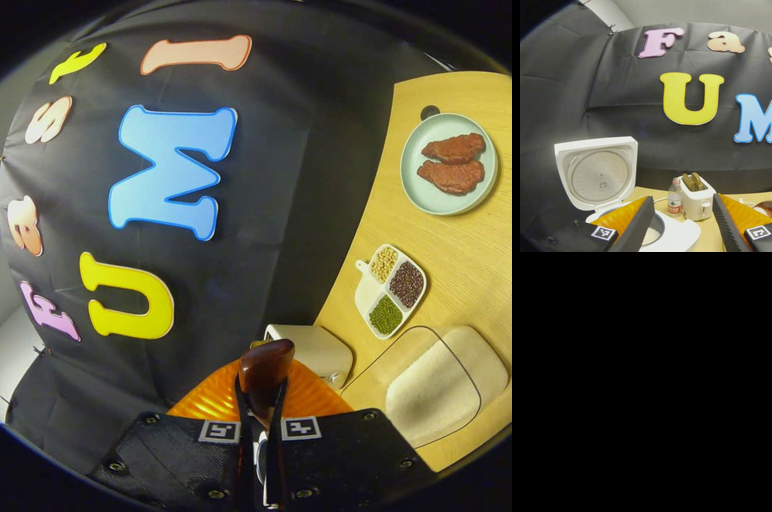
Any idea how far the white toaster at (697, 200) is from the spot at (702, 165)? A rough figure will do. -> ~30 cm
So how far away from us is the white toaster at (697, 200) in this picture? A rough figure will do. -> ~45 cm
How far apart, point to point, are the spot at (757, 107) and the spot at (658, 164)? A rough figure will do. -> ~71 cm
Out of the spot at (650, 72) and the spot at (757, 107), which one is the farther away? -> The spot at (650, 72)
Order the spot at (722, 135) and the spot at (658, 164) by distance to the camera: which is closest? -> The spot at (722, 135)
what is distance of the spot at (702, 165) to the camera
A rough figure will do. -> ~71 cm
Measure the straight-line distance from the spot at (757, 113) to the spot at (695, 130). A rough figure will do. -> ~39 cm
